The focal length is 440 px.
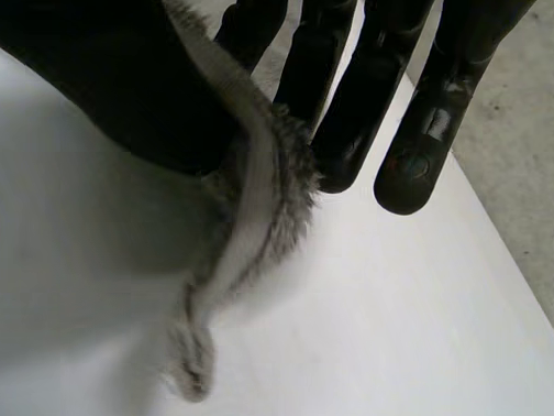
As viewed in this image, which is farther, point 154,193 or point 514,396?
point 514,396

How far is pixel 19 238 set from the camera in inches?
4.19

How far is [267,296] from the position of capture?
164 mm

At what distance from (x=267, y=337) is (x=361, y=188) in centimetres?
16.2

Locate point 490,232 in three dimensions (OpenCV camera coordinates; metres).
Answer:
(0.277, 0.032, 0.565)

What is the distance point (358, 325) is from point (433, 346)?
80 mm

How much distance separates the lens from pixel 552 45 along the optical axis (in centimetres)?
54.0

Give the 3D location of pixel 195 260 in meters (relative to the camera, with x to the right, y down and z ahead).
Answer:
(-0.027, 0.017, 0.141)

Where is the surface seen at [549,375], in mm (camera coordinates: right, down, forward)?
(268, 165, 431)

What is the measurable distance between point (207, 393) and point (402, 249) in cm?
20.2

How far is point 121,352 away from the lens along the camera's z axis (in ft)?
0.368

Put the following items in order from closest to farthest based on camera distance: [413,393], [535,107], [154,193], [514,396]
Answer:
[154,193] → [413,393] → [514,396] → [535,107]

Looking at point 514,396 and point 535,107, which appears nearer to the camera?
point 514,396

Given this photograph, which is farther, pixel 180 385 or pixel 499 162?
pixel 499 162

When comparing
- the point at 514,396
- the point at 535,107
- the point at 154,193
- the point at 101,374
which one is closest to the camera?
the point at 101,374

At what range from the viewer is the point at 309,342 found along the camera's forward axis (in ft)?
0.558

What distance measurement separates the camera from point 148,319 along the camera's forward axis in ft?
0.400

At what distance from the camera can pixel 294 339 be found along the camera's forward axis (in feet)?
0.539

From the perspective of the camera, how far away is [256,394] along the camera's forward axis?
0.138 m

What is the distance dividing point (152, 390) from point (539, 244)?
1.954ft

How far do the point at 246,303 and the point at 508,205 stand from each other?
54.2 centimetres

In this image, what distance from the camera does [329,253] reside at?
21.4cm

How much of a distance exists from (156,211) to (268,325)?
0.058 m
